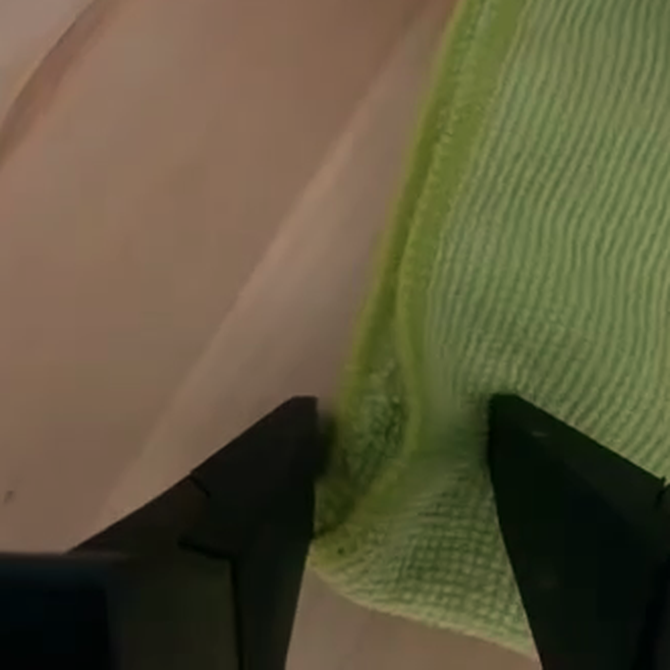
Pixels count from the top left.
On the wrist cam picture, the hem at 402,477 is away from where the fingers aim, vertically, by 0.4cm down.
